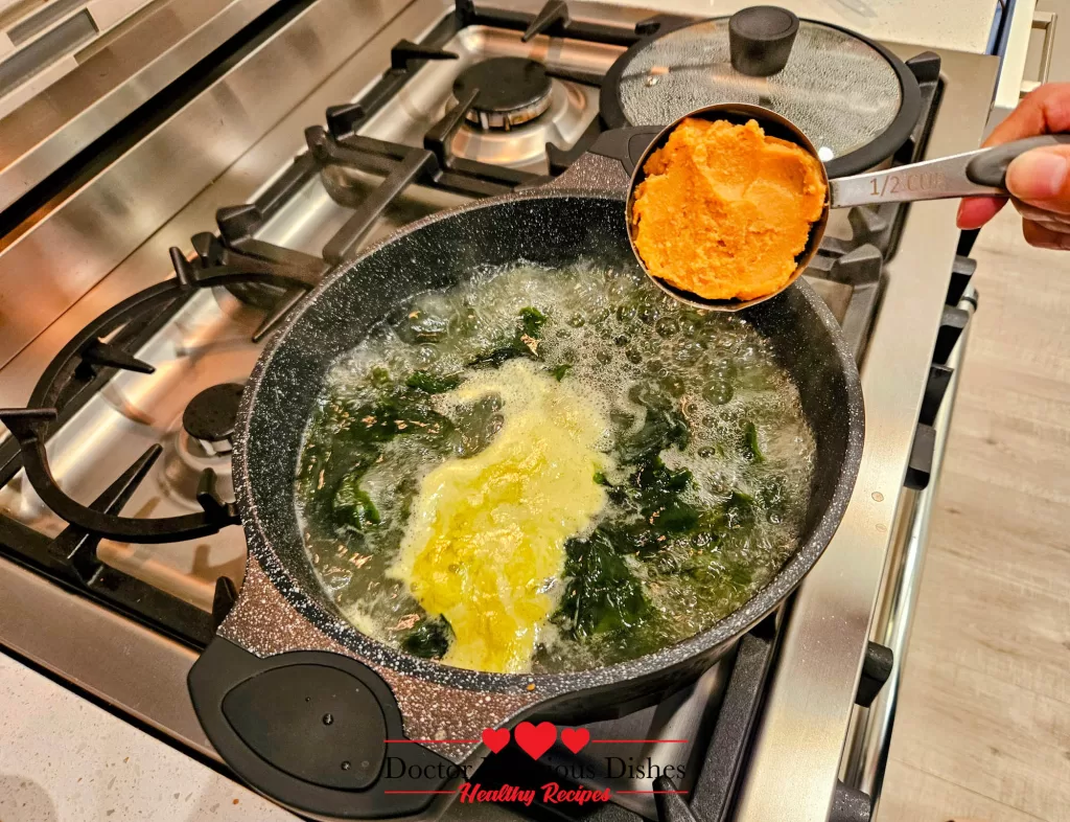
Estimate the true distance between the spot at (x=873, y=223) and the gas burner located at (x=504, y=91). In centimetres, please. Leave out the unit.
27.7
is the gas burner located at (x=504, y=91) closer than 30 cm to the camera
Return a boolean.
False
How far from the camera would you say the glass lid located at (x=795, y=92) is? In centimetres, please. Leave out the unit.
58.2
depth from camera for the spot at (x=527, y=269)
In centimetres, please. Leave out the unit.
55.0
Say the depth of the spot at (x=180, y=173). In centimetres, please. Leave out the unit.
62.1
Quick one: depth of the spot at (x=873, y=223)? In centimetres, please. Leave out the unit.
54.6
